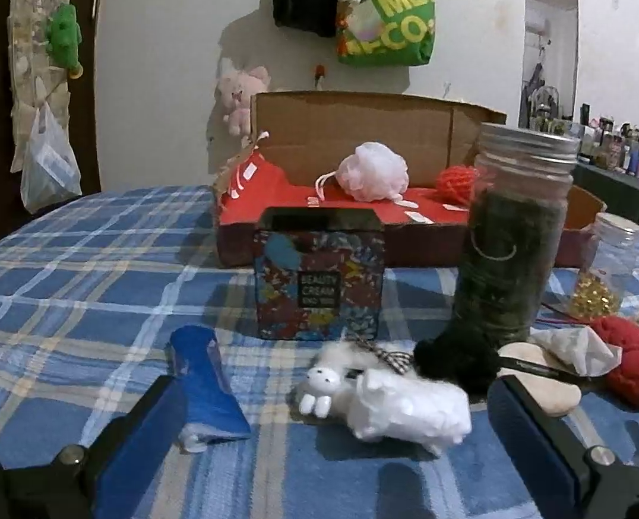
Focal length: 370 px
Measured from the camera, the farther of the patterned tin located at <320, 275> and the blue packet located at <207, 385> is the patterned tin.
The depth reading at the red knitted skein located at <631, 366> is 5.4 inches.
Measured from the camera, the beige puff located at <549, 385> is 5.8 inches away.
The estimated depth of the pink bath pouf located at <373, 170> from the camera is 16.7 inches.
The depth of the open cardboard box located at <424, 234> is 10.6 inches.
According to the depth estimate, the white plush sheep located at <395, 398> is 4.8 inches from the camera.
